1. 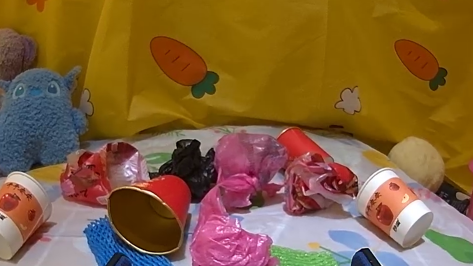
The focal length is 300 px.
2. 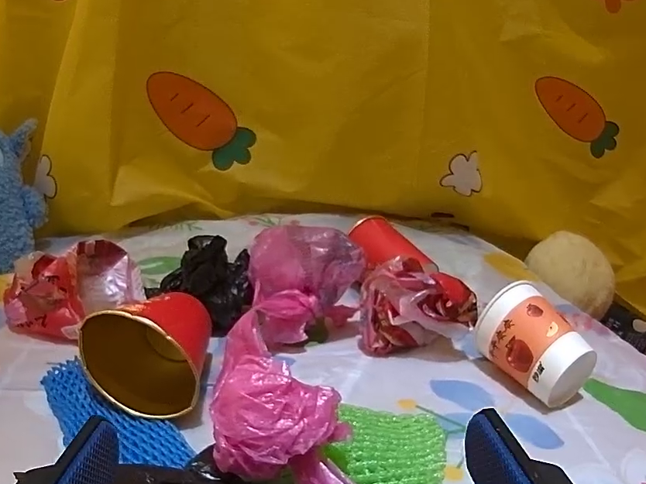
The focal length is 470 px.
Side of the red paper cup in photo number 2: left.
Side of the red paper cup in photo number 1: left.
